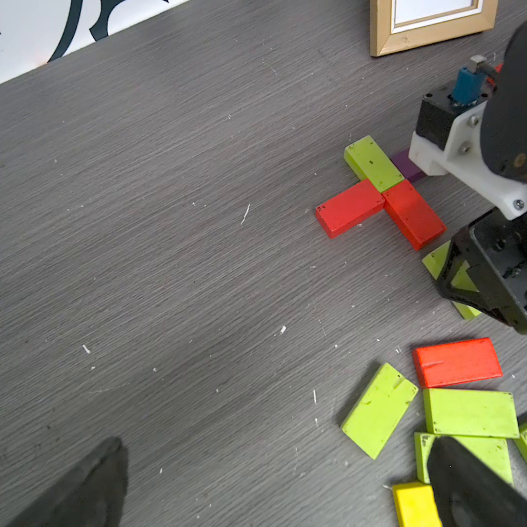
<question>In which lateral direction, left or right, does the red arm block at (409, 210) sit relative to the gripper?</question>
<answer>right</answer>
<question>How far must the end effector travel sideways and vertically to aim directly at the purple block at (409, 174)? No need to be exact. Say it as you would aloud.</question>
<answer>thirteen centimetres right, three centimetres up</answer>
